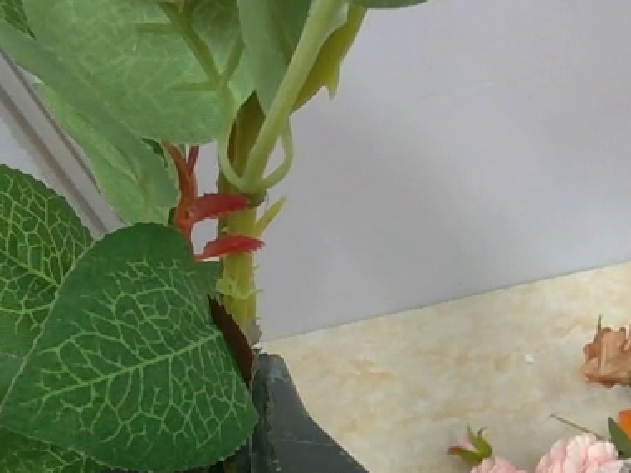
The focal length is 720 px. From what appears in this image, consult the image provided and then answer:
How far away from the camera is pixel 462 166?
0.644 m

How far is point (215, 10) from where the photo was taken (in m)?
0.098

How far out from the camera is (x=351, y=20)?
0.348ft

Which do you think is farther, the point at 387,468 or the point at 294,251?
the point at 294,251

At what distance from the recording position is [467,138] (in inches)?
24.57

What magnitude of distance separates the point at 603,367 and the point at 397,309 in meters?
0.244

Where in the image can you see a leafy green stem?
(241, 279)

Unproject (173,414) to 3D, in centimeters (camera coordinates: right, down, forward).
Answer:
(-1.7, 2.1, 8.4)

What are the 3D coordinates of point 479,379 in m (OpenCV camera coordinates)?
(0.150, 0.134, 0.682)

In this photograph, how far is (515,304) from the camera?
0.730 metres

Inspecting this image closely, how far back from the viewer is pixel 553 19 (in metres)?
0.554

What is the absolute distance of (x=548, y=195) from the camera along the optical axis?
668 millimetres

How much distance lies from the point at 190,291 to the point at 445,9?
0.494 meters

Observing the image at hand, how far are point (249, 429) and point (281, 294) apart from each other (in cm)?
66.3

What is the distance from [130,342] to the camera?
0.282ft

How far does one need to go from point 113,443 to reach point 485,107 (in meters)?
0.564

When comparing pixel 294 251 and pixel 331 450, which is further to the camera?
pixel 294 251

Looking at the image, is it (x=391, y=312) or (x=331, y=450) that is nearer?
(x=331, y=450)
